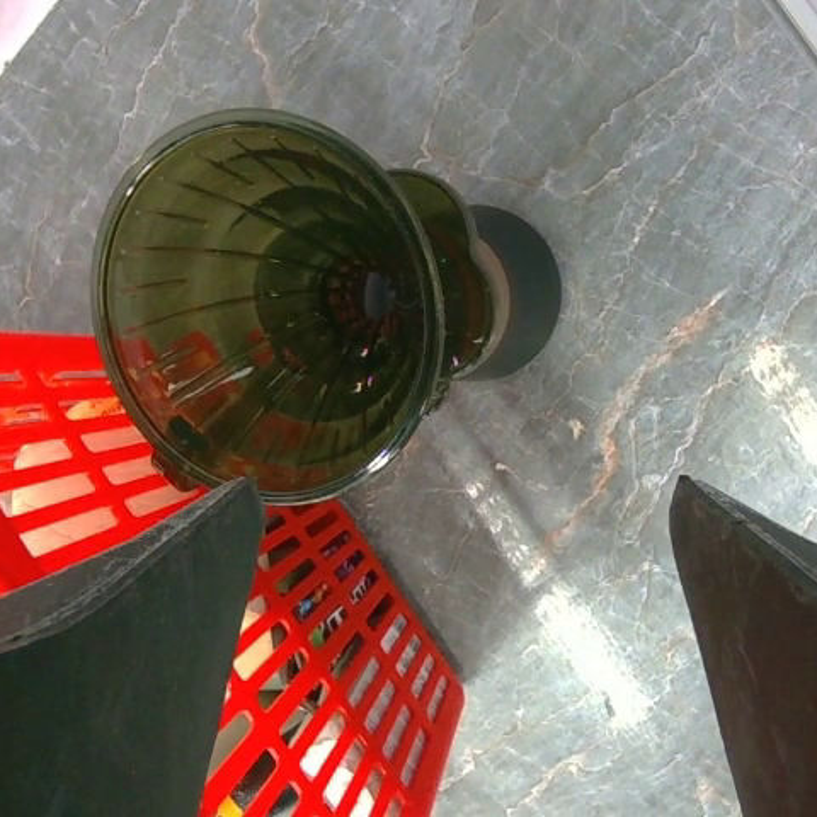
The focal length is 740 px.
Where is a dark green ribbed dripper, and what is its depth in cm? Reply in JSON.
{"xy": [268, 298], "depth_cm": 24.7}
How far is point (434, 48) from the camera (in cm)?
37.4
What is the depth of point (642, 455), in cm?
38.2
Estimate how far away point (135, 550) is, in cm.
10.4
